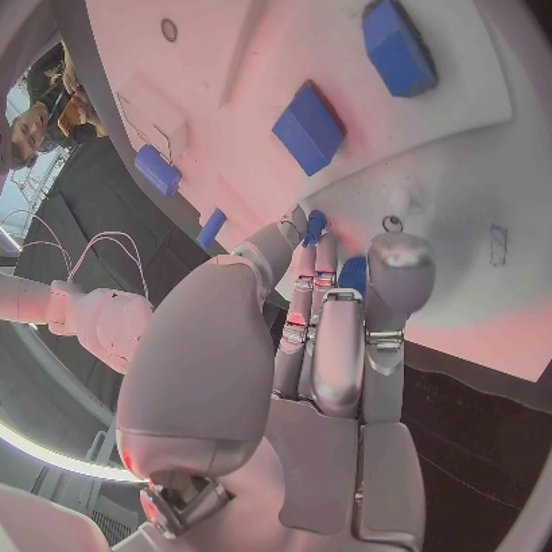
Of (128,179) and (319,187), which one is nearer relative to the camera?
(319,187)

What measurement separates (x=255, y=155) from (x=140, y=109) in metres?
0.104

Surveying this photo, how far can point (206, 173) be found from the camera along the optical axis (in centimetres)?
16.7

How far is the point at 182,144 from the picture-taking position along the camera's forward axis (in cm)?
14.0

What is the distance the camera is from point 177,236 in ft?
3.480

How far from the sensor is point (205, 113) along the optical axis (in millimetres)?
101

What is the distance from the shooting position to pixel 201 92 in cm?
8.4

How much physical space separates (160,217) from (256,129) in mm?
1194

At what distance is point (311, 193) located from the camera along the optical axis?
10.6cm

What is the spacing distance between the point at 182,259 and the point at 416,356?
1188 mm

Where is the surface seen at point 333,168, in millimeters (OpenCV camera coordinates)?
(27, -41, 80)

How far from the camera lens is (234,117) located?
0.303ft

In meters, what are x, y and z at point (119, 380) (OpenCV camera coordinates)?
(-0.991, 0.522, 0.822)

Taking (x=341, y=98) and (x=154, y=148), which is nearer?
(x=341, y=98)

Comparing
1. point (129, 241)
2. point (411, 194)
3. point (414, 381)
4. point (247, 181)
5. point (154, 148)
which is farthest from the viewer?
point (129, 241)

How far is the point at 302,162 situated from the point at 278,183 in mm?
56

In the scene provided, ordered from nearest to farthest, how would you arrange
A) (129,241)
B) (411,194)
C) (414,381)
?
(411,194), (414,381), (129,241)

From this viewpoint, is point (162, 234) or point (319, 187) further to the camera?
point (162, 234)

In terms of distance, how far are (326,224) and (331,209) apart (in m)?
0.013

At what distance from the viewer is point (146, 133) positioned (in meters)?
0.132

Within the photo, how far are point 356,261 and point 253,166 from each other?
0.089 meters

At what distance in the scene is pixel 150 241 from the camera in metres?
0.977

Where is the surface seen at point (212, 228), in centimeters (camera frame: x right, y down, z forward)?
(-6.7, -4.1, 18.6)
